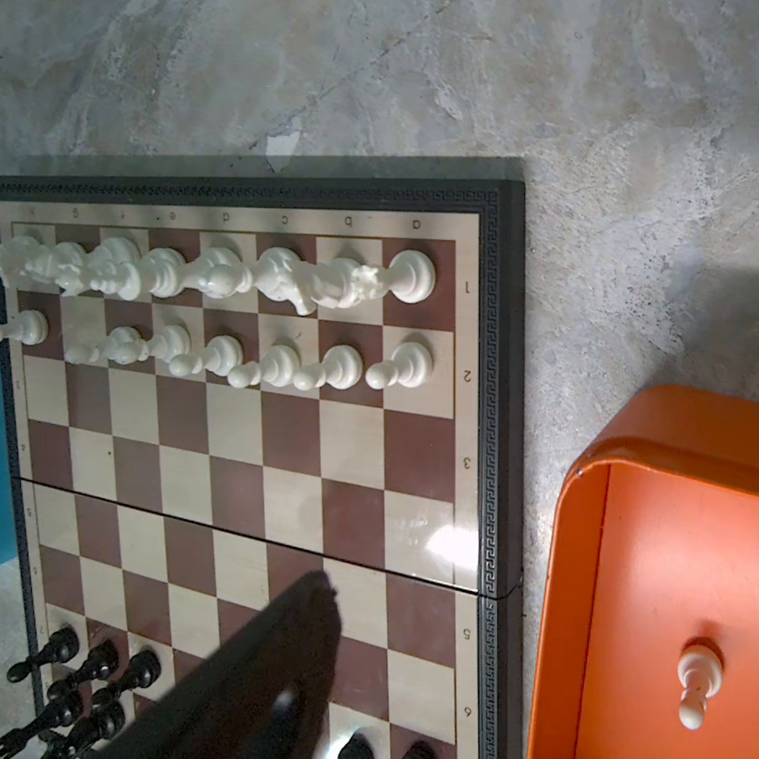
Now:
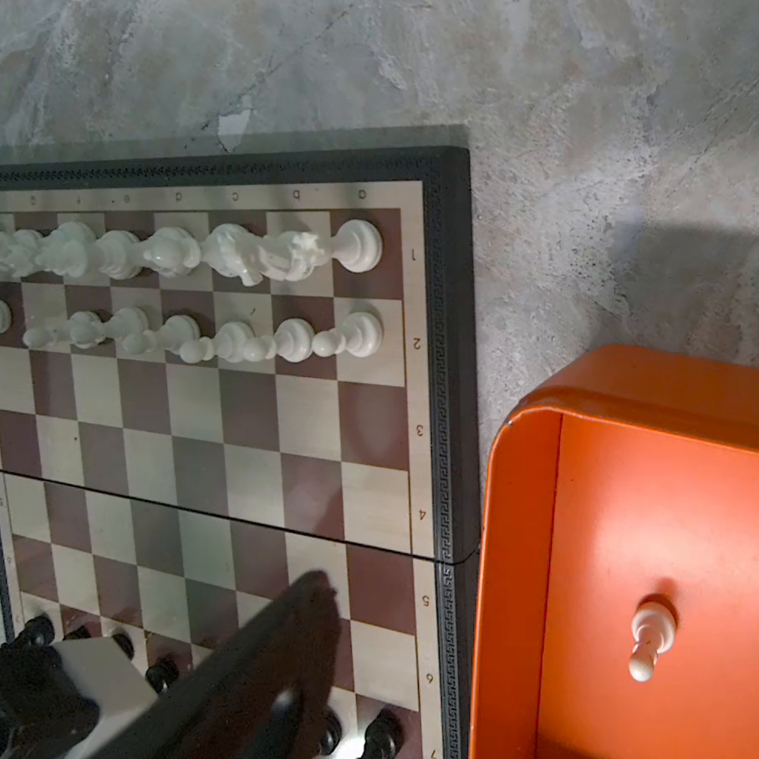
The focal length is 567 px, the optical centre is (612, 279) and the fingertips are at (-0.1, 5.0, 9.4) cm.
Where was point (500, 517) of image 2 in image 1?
[561, 566]
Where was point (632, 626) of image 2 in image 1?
[679, 671]
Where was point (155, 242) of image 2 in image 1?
[204, 264]
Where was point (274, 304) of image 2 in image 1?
[321, 329]
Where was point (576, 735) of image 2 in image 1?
out of view
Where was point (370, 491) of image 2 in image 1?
[413, 522]
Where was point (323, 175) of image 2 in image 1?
[376, 203]
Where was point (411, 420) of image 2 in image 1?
[458, 453]
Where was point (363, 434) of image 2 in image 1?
[408, 464]
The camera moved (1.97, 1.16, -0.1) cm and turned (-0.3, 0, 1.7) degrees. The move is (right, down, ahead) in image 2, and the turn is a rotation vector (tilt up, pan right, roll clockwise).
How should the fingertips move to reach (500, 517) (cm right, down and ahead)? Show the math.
Same point in image 1: (561, 566)
Lens distortion: small
Without the rotation = (561, 566) rotated by (0.3, 0, -1.7) degrees = (570, 564)
Shift in x = 570 - 500 = 70 px
Pixels from centre = 570 - 612 = -42 px
Depth = (focal length * move right - pixels from centre * move ahead) / shift = (567 * 1.97 - (-42) * (-0.1)) / 70 = (1116.99 - 4.2) / 70 = 1112.79 / 70 = 15.9 cm
Right of the camera ~ -3.2 cm
Down from the camera ~ 6.3 cm
From the fingertips = (right, down, depth) - fingertips = (-3.2, 6.3, 15.9) - (-0.1, 5.0, 9.4) = (-3.1, 1.3, 6.5) cm
Between the fingers? no
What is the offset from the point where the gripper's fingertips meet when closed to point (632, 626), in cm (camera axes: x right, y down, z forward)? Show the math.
Same point in image 1: (679, 671)
Lens distortion: small
Without the rotation = (679, 671) rotated by (0.3, 0, -1.7) degrees = (690, 664)
Shift in x = 690 - 632 = 58 px
Pixels from centre = 690 - 612 = 78 px
Depth = (focal length * move right - pixels from centre * move ahead) / shift = (567 * 1.97 - 78 * (-0.1)) / 58 = (1116.99 - (-7.8)) / 58 = 1124.79 / 58 = 19.4 cm
Right of the camera ~ 0.7 cm
Down from the camera ~ 11.1 cm
From the fingertips = (right, down, depth) - fingertips = (0.7, 11.1, 19.4) - (-0.1, 5.0, 9.4) = (0.8, 6.1, 10.0) cm
Between the fingers? no
